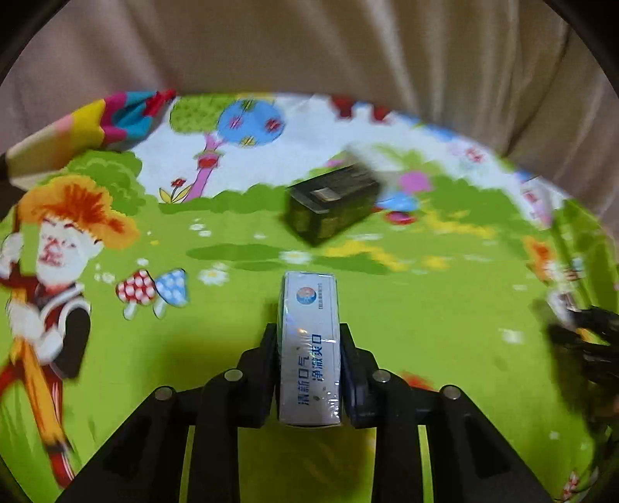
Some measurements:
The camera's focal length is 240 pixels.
[request] Which way should the green cartoon cloth at (426, 329) slide to reach the farther side edge of the photo, right or left? Format: JSON
[reply] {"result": "left"}
[request] With pixel columns counted from the left edge, is the green cartoon cloth at (426, 329)'s column minus the centre column positive or negative? Format: JSON
[reply] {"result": "positive"}
